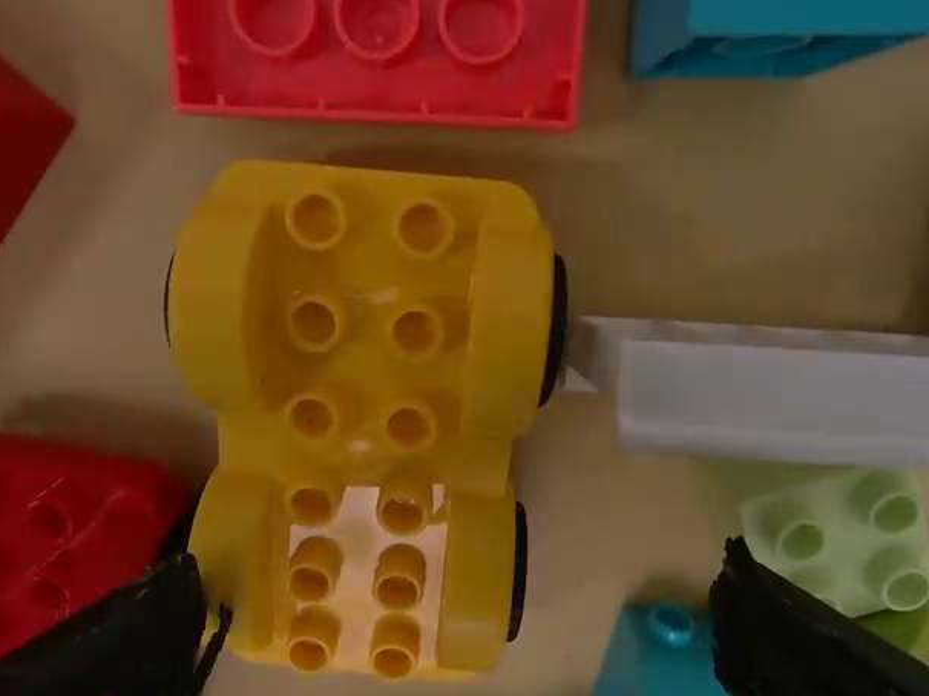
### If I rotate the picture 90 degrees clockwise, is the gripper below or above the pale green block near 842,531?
above

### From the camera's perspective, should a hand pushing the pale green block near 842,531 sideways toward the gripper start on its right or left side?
right

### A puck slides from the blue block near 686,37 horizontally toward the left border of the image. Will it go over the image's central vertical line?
yes

